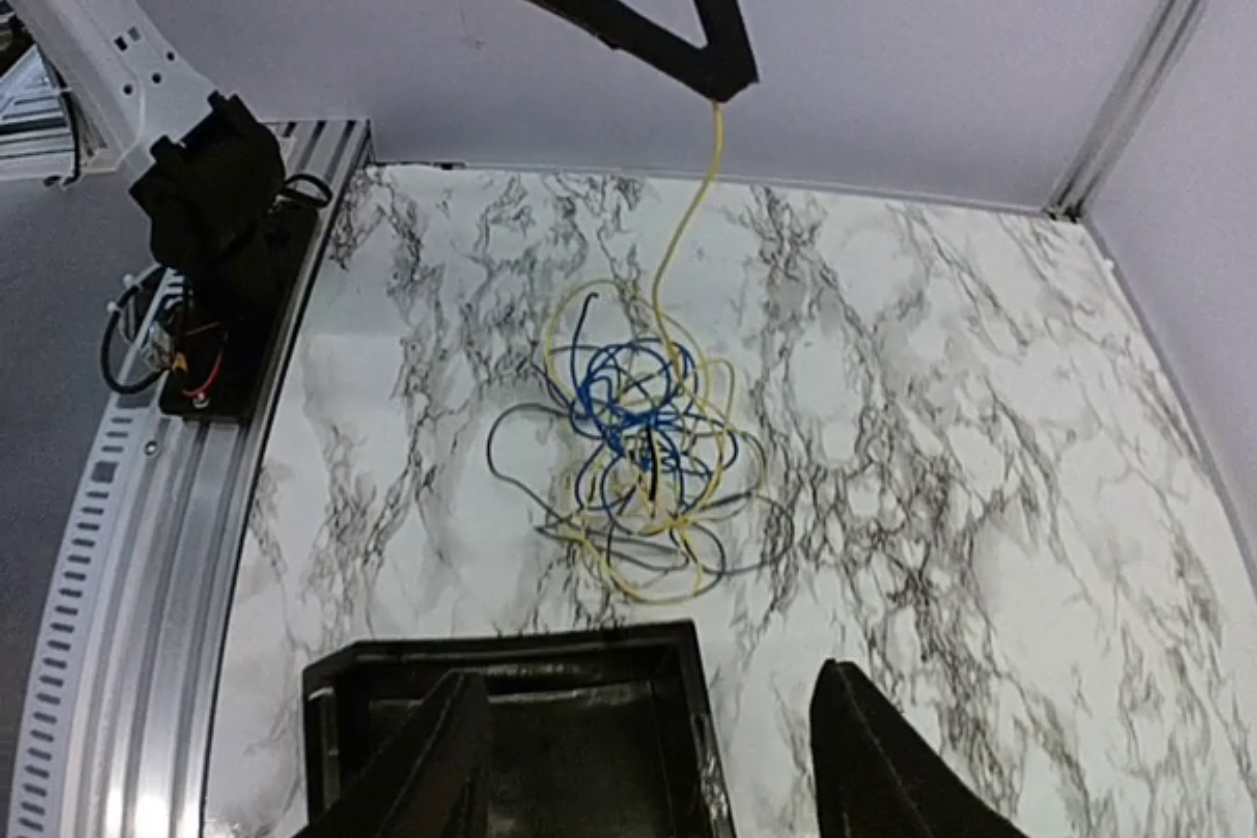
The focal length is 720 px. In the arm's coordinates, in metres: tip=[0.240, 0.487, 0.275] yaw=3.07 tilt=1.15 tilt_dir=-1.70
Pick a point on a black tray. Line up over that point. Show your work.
Black tray: pixel (606, 758)
Going straight down, the gripper lands at: (577, 797)
Gap right in the image ≈ 0.014 m
Gap up in the image ≈ 0.020 m
Image right, in the arm's axes = (cos(yaw), sin(yaw)) = (cos(3.07), sin(3.07)) = (-0.997, 0.072)
Image up, in the arm's axes = (-sin(yaw), cos(yaw)) = (-0.072, -0.997)
Move = gap right · image right + gap up · image up = 0.014 · (-0.997, 0.072) + 0.020 · (-0.072, -0.997) = (-0.015, -0.019) m
Goal = tip + move = (0.240, 0.487) + (-0.015, -0.019) = (0.225, 0.468) m
Length of the move = √((-0.015)² + (-0.019)²) = 0.024 m
Lined up already (within 0.02 m)? 0.024 ≥ 0.02, so no
